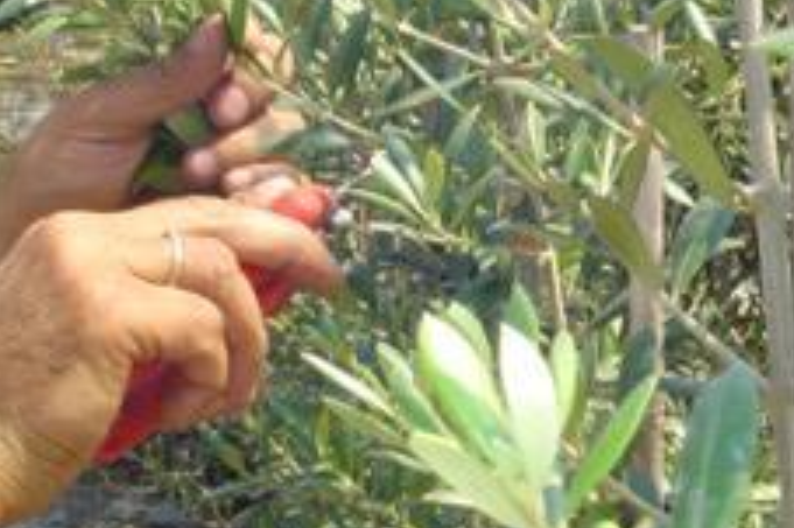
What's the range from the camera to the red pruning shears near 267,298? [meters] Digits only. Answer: 1.54
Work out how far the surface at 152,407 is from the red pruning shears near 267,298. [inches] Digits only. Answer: 3
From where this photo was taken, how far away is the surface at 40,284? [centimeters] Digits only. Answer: 141
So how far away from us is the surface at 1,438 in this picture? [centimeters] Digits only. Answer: 141
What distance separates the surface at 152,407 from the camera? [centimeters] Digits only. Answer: 151
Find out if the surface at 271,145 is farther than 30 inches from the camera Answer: yes
